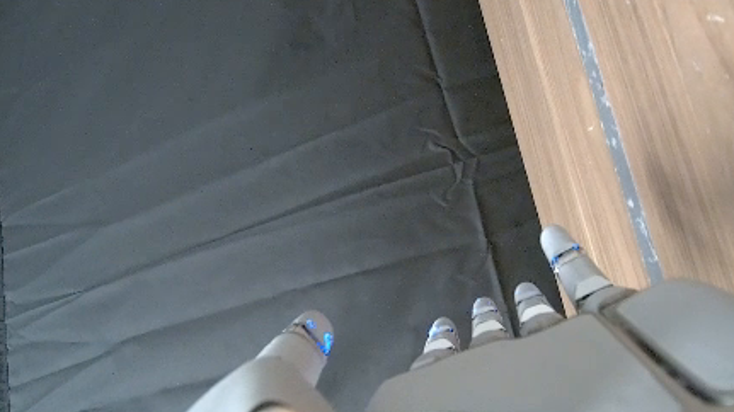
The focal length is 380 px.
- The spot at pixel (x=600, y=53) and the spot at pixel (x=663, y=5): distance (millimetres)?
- 65 mm
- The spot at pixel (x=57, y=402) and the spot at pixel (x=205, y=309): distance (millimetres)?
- 256 mm
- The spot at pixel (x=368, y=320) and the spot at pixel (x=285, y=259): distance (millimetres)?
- 148 mm
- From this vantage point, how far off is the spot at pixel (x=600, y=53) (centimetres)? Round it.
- 22 cm
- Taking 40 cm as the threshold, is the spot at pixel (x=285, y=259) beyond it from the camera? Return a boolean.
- true
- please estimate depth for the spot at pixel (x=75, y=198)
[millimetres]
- 683 mm
